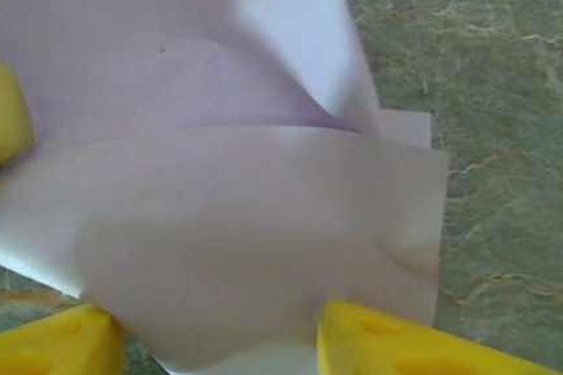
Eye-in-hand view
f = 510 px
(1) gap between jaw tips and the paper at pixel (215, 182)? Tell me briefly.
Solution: About 28 millimeters.
